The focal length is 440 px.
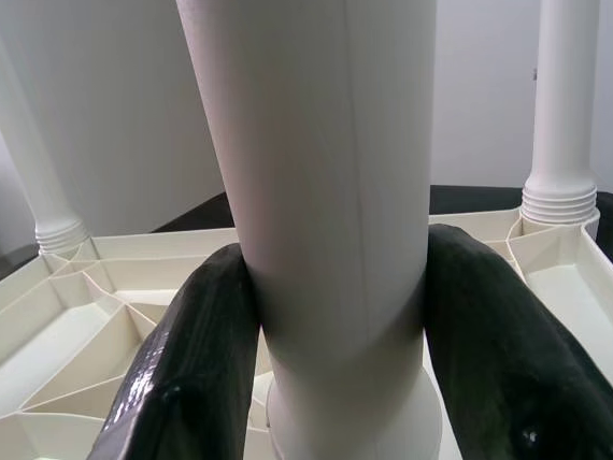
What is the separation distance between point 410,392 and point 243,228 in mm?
48

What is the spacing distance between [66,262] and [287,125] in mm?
451

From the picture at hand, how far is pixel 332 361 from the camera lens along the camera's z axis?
3.14 inches

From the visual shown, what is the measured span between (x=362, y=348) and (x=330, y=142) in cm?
3.8

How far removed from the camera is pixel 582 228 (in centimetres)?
28.6

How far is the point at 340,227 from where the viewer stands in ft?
0.218

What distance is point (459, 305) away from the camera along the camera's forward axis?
0.070 meters

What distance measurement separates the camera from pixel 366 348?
3.06 inches

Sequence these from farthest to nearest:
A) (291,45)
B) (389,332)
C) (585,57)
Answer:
(585,57) > (389,332) > (291,45)

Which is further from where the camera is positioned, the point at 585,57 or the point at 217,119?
the point at 585,57

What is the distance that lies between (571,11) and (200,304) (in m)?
0.298

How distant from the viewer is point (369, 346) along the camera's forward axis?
0.255 ft

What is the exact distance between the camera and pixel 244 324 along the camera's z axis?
0.076 m

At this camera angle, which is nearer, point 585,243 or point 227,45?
point 227,45

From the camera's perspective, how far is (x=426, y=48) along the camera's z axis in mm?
62

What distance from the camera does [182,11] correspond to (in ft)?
0.207

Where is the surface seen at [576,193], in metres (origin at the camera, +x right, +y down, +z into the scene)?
(0.175, -0.023, 0.279)

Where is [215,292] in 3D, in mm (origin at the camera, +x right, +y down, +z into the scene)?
(-15, 11, 74)

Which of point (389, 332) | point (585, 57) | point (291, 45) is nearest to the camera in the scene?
point (291, 45)

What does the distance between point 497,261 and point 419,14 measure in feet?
0.137

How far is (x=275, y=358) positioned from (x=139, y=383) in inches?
1.28

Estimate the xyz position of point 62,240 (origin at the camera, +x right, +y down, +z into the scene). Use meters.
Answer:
(-0.250, 0.010, 0.437)

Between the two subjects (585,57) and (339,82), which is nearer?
(339,82)
